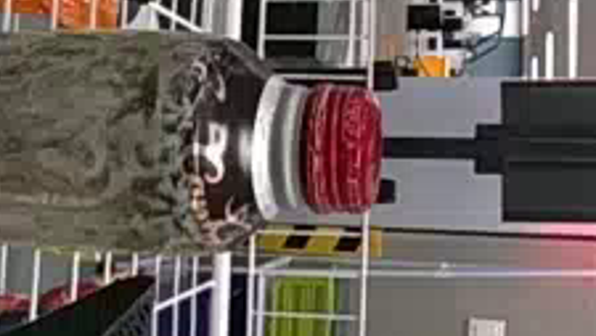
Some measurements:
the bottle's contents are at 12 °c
[request] Which sits in front relative to the camera, the red-capped bottle located at [86, 138] or the spot at pixel [570, 263]?
[reply] the red-capped bottle located at [86, 138]
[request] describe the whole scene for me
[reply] a dark bottle with a ridged red cap lies sideways across the left and middle of the view. white wire racks or baskets sit around it, with bits of orange and green behind the wires. on the right there are grey and black surfaces, a strip of yellow and black striped tape and a reddish glow.
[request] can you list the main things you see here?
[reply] bottle, white wire racks, striped tape, grey and black panels
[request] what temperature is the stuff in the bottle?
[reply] the bottle's contents are at 12 °c.
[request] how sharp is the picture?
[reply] pretty blurry and low-res
